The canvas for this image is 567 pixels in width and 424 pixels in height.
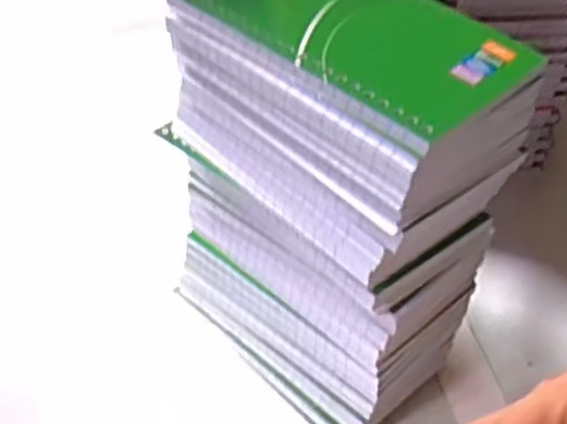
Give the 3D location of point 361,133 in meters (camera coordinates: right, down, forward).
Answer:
(0.027, -0.027, 0.279)

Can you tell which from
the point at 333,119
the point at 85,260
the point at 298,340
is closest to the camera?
the point at 333,119

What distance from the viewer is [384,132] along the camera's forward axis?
10.76 inches

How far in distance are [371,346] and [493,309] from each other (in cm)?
12.6

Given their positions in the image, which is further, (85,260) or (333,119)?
(85,260)

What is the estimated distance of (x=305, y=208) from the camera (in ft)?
1.084

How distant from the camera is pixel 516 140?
1.059 feet

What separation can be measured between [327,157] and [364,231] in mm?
32

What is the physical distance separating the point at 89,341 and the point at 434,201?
0.743 ft

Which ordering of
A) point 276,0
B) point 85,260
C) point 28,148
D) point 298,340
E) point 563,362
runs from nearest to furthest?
point 276,0
point 298,340
point 563,362
point 85,260
point 28,148

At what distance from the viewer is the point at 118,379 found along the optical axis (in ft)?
1.358

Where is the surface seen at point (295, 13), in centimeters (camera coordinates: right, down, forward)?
(0.5, -7.7, 31.5)

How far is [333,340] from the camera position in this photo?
37.5cm

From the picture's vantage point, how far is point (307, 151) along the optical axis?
30.5 centimetres

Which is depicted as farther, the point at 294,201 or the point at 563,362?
the point at 563,362

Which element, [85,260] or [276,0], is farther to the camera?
[85,260]

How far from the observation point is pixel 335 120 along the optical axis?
0.933ft

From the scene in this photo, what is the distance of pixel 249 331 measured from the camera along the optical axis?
0.410 m

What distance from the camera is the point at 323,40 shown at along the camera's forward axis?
0.990ft

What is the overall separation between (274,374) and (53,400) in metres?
0.112

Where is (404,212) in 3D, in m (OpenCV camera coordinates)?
(0.043, 0.000, 0.283)

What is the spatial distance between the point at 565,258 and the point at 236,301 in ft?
0.704

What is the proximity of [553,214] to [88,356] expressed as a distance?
0.987ft
